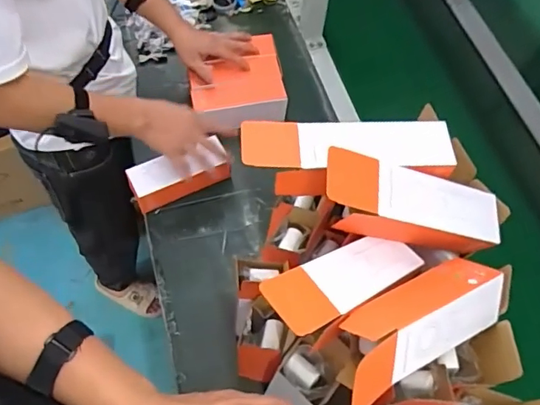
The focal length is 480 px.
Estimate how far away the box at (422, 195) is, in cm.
55.3
